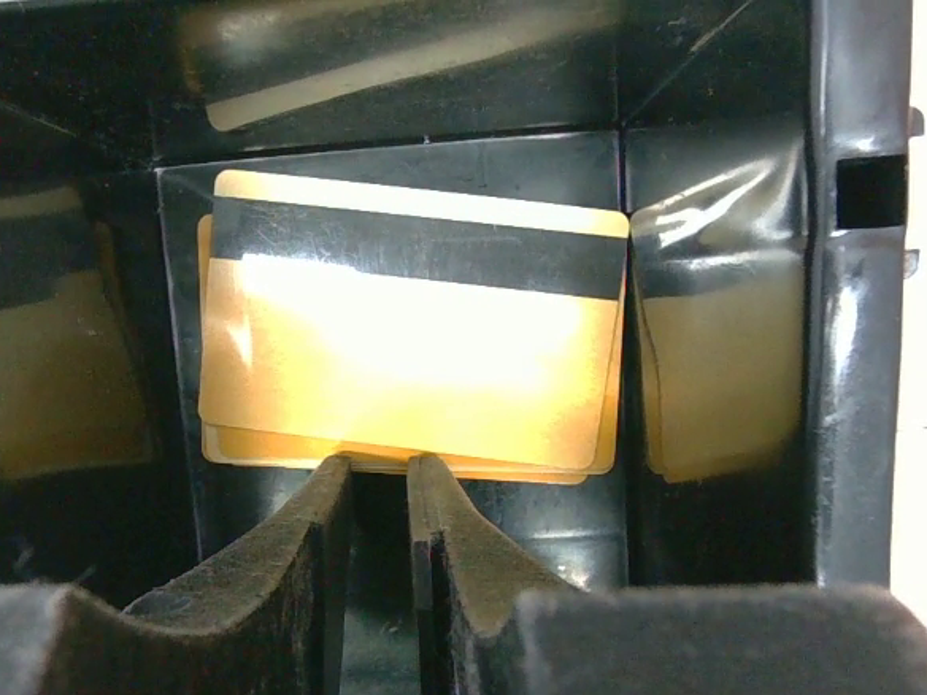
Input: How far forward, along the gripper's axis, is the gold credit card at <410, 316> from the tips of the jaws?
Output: 0.019 m
